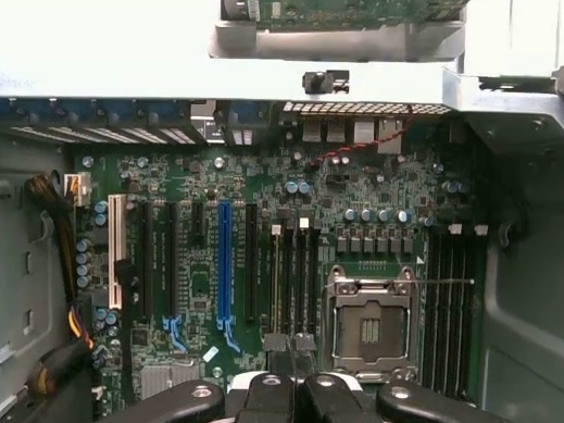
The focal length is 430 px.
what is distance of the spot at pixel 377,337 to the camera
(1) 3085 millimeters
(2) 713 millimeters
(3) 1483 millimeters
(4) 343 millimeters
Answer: (4) 343 millimeters
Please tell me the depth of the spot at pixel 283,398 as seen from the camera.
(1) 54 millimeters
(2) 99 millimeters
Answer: (2) 99 millimeters
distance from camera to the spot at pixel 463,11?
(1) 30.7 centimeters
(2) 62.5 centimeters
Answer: (1) 30.7 centimeters
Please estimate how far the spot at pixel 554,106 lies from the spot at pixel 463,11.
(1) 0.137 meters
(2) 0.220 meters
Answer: (1) 0.137 meters
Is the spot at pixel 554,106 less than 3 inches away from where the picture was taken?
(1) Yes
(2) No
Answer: (2) No
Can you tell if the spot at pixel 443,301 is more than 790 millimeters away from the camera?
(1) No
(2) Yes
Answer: (1) No
